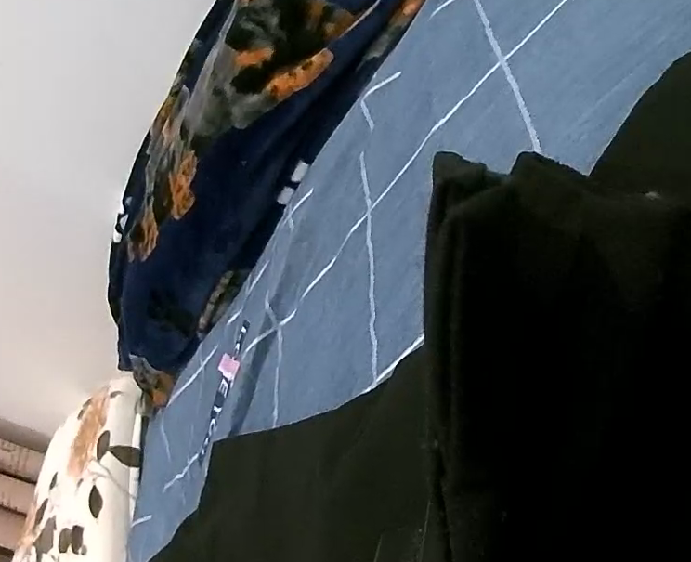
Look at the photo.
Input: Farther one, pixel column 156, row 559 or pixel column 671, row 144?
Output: The farther one is pixel column 156, row 559.
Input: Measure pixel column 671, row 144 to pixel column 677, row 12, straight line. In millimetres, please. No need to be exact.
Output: About 80mm, straight-line.
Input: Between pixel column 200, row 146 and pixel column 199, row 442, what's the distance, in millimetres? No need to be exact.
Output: About 291mm apart.
